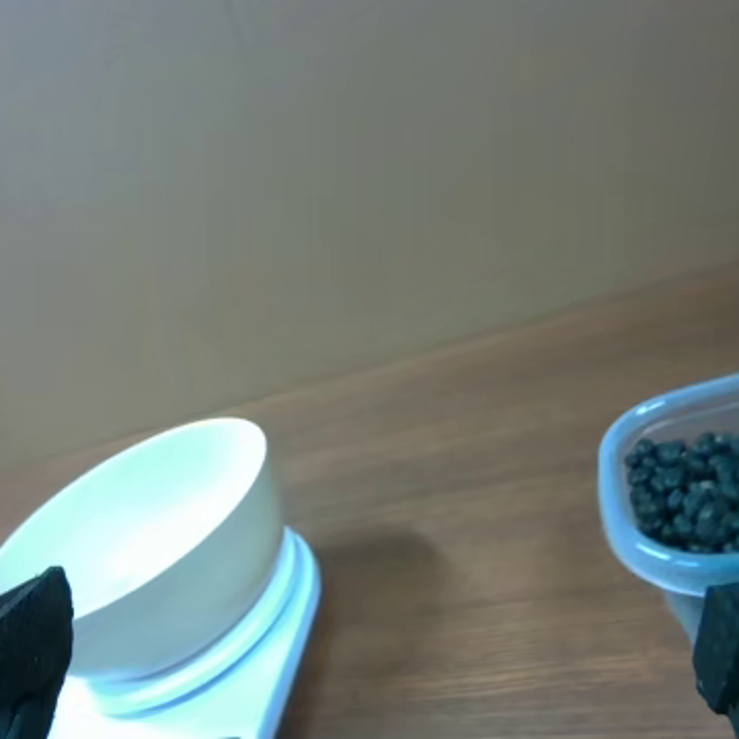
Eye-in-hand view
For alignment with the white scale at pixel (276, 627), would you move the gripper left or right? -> left
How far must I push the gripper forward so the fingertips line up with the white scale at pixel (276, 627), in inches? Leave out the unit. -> 7
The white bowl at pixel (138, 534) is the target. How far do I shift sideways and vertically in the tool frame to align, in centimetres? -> left: 17 and down: 20
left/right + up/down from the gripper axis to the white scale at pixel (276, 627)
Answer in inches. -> left: 3 and down: 8
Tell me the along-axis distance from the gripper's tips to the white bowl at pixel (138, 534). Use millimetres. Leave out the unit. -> 269
